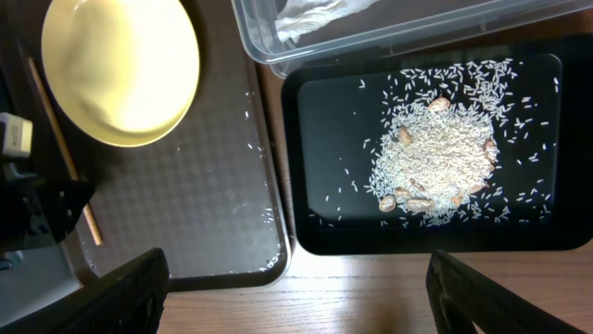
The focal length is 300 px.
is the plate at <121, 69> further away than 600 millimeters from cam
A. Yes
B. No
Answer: B.
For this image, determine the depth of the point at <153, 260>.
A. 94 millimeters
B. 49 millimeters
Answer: A.
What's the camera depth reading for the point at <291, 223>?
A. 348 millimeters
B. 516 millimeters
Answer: A.
